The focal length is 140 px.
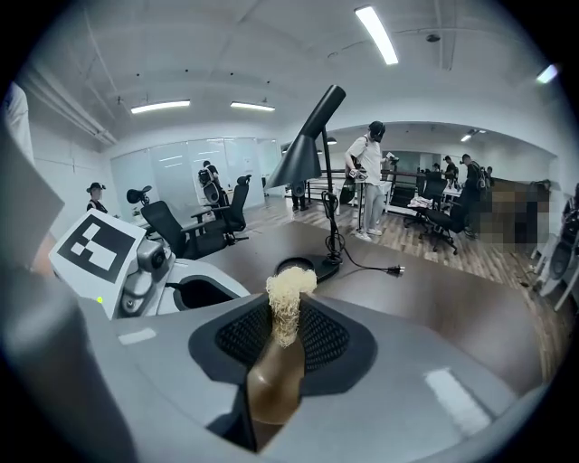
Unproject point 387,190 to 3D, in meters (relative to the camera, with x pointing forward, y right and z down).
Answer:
(2.507, 2.156, -0.799)

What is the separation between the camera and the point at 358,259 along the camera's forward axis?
0.45 metres

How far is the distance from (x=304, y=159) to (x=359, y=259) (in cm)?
38.1

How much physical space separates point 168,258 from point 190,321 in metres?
0.10

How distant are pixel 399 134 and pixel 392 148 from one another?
0.43 meters

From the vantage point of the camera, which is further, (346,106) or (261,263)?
(346,106)

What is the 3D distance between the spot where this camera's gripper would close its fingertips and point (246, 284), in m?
0.33

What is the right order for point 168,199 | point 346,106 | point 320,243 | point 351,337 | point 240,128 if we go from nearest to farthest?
point 351,337, point 320,243, point 346,106, point 168,199, point 240,128

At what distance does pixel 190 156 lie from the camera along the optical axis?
3071 mm

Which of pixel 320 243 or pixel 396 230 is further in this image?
pixel 396 230

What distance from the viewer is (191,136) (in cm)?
291.0

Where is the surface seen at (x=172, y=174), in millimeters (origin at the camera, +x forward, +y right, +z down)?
(2854, -3066, -1393)

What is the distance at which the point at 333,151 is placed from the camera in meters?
4.08

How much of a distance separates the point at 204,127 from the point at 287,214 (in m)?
3.54

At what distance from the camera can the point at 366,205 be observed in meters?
1.74

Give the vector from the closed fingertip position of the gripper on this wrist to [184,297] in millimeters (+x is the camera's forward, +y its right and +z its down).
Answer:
(3, -97, 17)

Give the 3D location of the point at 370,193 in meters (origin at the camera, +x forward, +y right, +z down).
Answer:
(1.646, 1.115, -0.462)

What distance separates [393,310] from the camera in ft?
0.82

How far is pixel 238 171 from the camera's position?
13.333ft

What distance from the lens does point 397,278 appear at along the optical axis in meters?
0.33

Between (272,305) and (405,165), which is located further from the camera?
(405,165)

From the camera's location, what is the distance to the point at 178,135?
268.4 cm

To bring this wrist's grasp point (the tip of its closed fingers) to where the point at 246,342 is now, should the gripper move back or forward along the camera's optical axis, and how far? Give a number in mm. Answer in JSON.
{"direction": "back", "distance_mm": 38}

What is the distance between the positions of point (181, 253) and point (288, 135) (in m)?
4.84

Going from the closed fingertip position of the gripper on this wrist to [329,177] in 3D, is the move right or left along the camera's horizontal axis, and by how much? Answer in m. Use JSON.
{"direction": "right", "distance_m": 0.113}

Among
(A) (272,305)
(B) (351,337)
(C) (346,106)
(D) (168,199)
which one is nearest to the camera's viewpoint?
(B) (351,337)

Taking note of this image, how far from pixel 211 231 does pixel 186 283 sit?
5.665ft
